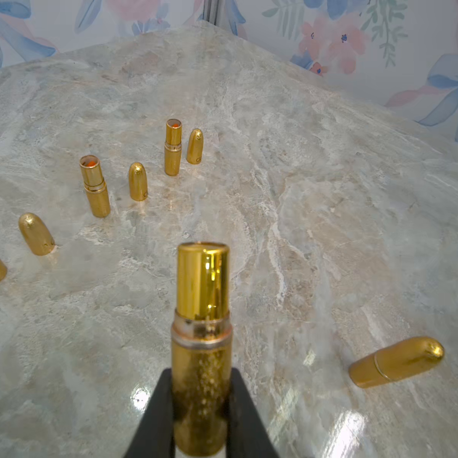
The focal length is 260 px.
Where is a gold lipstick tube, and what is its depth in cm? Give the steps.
Position in the image: (202, 326)
Edges: (171, 349), (231, 349)
Span in pixels = 231 - 171 = 60 px
Physical span ~ 1.8 cm
Depth = focal length * physical span / span in pixels = 260 * 1.8 / 60 = 7.8 cm
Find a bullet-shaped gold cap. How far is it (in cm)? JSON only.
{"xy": [413, 355], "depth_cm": 15.7}
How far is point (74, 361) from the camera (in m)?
0.185
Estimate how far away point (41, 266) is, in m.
0.224
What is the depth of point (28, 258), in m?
0.226
